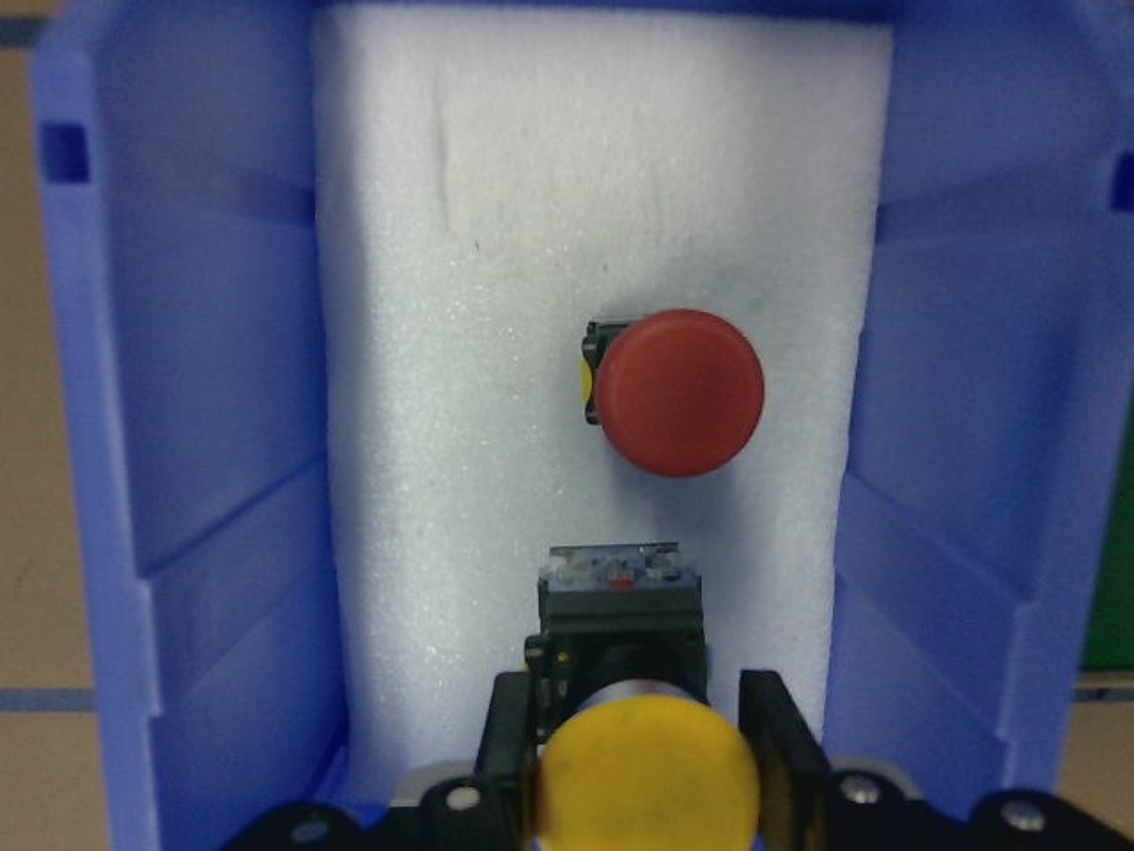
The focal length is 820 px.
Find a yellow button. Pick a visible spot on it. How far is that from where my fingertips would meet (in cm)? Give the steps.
Where the fingertips would meet: at (635, 723), depth ~ 16.0 cm
Yellow button: at (647, 772), depth ~ 13.0 cm
Ahead = object depth - fingertip depth = 13.0 - 16.0 = -3.0 cm
Right of the fingertips ~ 0.0 cm
Down from the fingertips ~ -0.3 cm
Straight-line distance = sqrt(ahead**2 + right**2 + down**2) = sqrt((-3.0)**2 + 0.0**2 + (-0.3)**2) = 3.0 cm
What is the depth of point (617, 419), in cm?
18.4
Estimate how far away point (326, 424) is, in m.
0.262
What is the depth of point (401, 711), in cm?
27.8
